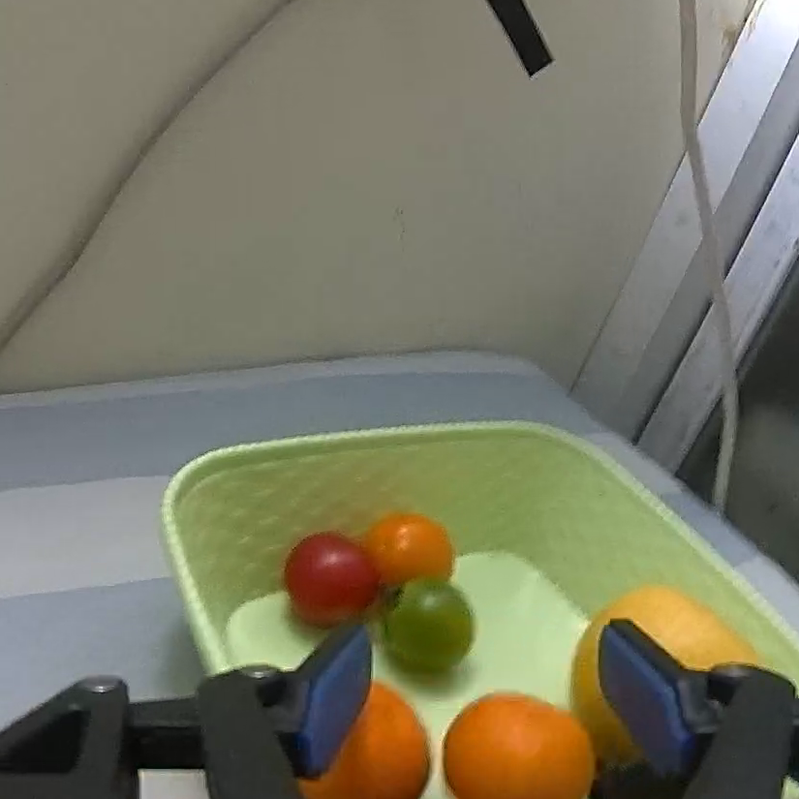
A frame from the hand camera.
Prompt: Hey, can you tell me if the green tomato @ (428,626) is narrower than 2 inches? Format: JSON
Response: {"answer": true}

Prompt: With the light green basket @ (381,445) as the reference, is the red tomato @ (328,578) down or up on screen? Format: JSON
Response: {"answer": "down"}

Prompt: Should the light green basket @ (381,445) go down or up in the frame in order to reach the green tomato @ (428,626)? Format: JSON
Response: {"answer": "down"}

